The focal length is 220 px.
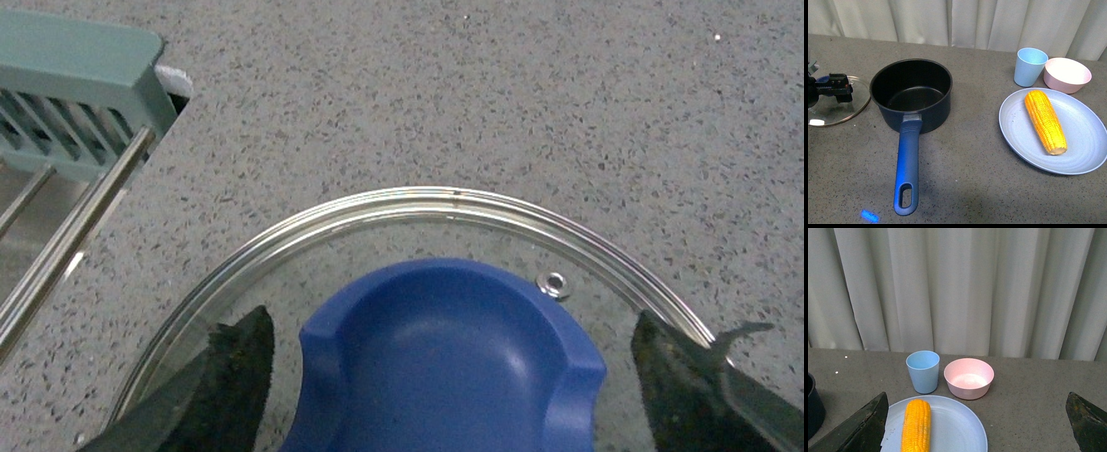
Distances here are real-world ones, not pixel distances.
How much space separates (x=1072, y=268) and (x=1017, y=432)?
408 mm

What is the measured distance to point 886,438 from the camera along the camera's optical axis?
399 millimetres

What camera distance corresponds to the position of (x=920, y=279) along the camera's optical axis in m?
0.562

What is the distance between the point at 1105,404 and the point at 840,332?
74.4 cm

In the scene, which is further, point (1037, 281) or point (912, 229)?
point (1037, 281)

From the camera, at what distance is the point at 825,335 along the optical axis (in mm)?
691

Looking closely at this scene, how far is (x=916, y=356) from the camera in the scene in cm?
52.9

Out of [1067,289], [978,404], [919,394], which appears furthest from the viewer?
[1067,289]

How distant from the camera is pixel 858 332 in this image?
2.210ft

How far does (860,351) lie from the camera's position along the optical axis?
0.694m

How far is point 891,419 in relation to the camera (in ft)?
1.412

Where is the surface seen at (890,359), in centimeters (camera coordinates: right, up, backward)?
(-20.1, -5.8, -65.1)

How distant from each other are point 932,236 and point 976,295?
179 mm

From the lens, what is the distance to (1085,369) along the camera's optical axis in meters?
0.611

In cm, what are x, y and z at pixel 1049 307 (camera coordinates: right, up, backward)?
(25.7, 9.1, -60.8)

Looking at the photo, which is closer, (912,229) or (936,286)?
(912,229)

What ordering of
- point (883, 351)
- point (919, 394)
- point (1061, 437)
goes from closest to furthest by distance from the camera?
point (1061, 437)
point (919, 394)
point (883, 351)

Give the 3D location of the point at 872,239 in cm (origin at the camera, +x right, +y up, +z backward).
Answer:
(-21.3, 25.1, -54.5)

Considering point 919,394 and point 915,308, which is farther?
point 915,308

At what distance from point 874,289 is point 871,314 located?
0.232ft

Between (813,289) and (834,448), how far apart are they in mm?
660

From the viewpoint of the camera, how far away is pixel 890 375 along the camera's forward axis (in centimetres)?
58.1

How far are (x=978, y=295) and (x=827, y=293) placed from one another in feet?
1.352
